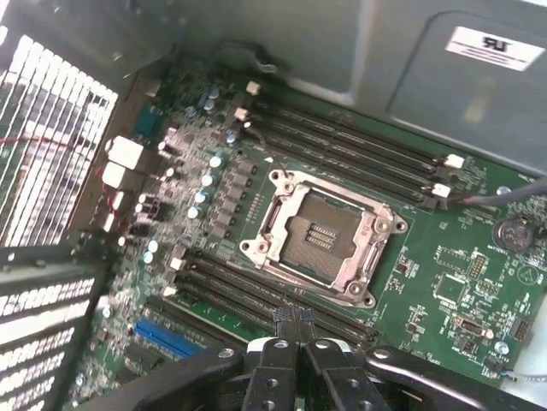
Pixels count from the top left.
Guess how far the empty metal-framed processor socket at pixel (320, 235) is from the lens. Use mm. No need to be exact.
The depth is 238 mm.
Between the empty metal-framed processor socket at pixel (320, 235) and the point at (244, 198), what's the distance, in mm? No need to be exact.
62 mm
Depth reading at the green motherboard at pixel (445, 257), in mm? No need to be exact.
It's 224 mm away.
